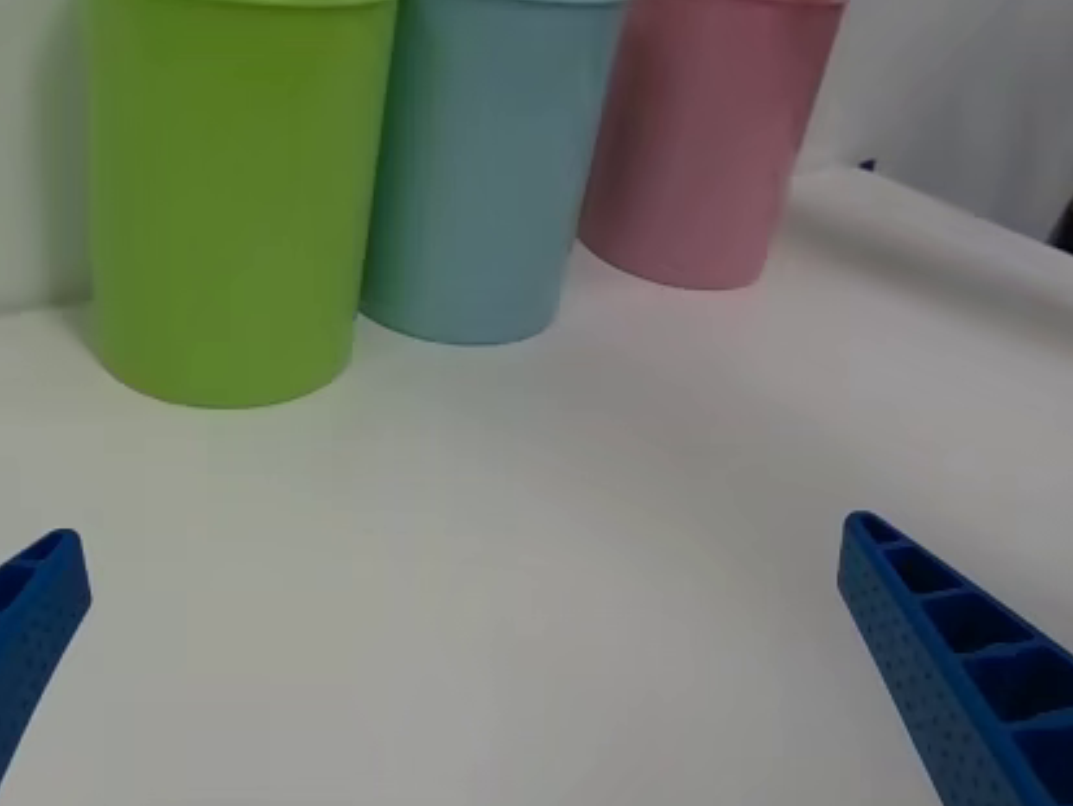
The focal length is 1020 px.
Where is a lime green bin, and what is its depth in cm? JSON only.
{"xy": [231, 130], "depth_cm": 46.0}
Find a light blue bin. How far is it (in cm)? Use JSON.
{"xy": [496, 89], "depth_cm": 53.5}
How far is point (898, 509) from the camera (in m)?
0.519
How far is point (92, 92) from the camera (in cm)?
49.5
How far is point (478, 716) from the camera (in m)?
0.377
